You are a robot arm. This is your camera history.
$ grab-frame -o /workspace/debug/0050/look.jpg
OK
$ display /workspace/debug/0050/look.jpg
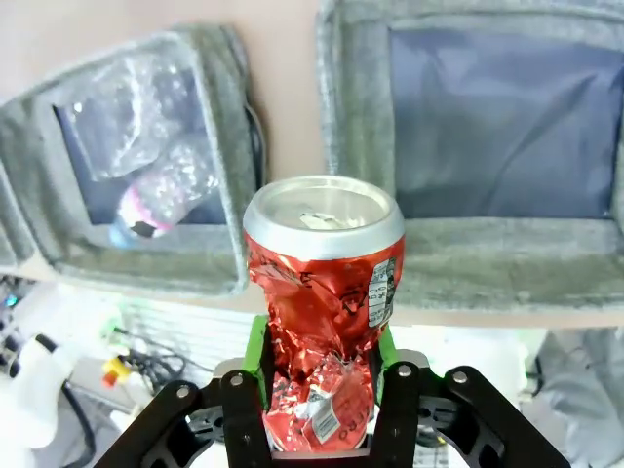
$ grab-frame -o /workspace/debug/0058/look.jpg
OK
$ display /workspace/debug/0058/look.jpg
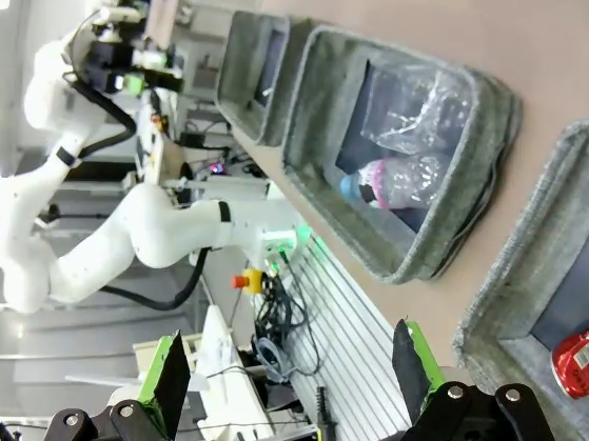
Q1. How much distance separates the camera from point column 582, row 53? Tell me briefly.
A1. Approximately 25.1 centimetres.

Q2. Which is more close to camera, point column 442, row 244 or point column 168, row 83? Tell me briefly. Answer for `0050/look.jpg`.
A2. I'd say point column 168, row 83.

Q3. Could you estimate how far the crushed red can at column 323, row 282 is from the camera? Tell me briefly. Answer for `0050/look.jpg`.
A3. Close to 10.1 centimetres.

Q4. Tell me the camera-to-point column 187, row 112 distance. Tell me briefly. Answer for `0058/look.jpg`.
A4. Estimated at 214.5 centimetres.

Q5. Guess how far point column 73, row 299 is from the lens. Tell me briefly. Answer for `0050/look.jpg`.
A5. Depth: 67.1 centimetres.

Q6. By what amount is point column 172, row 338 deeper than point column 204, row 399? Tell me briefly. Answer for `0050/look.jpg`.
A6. About 63.5 centimetres further away.

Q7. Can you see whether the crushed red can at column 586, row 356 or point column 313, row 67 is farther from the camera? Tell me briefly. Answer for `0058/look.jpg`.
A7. Point column 313, row 67, by depth.

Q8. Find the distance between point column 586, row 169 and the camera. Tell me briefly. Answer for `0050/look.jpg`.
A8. About 23.7 centimetres from the camera.

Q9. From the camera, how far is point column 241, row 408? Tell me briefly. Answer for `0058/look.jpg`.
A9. It's 92.1 centimetres away.

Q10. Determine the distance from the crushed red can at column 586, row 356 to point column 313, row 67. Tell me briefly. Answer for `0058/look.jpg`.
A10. They're about 46.4 centimetres apart.

